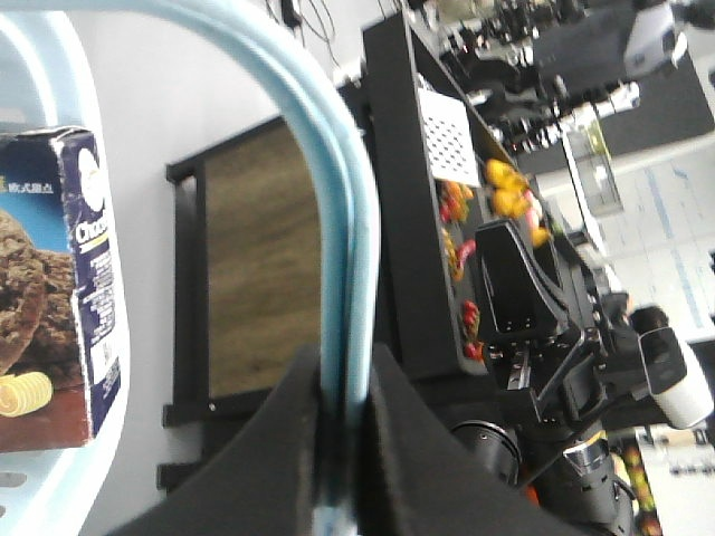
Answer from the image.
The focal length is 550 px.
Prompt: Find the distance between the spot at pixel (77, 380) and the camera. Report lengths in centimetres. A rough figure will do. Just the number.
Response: 22

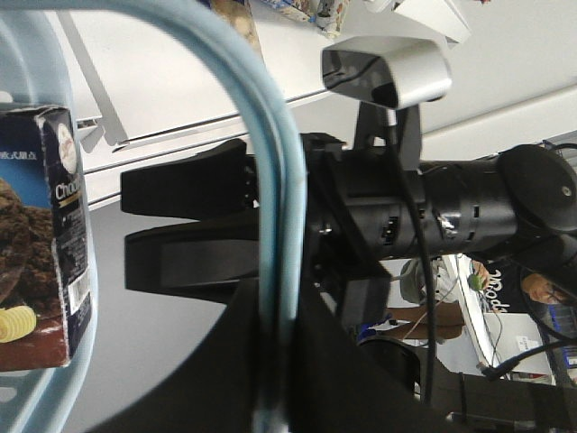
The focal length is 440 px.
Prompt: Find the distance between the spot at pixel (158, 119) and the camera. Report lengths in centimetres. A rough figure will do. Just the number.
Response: 52

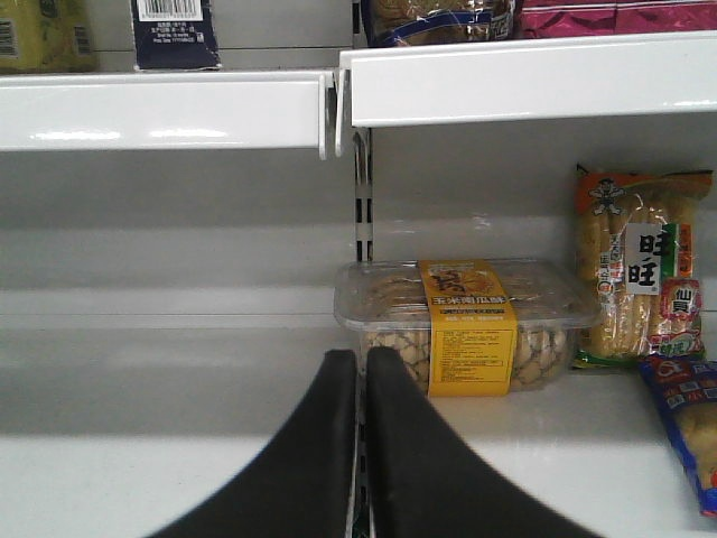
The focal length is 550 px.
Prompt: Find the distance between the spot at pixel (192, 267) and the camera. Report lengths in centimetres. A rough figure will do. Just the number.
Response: 64

